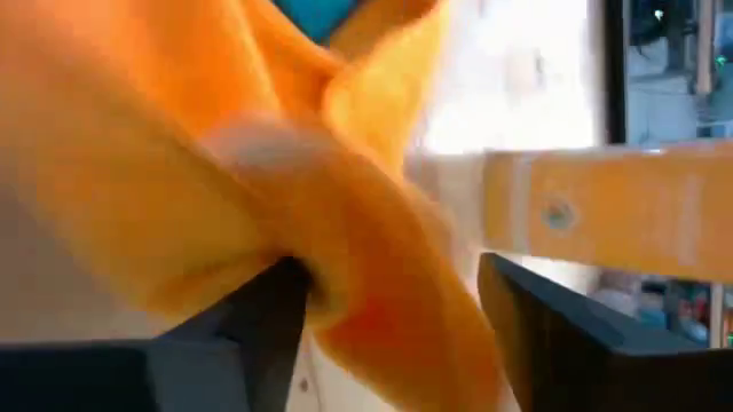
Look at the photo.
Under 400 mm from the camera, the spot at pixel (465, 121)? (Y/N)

Y

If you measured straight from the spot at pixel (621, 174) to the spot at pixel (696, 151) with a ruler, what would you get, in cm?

My estimate is 3.4 cm.

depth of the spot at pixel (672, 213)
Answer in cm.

Approximately 19.9 cm.

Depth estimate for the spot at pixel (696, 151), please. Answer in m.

About 0.193 m.

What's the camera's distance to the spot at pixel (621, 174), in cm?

Roughly 21.3 cm from the viewpoint.

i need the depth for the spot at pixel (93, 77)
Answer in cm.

Looks like 10.1 cm.

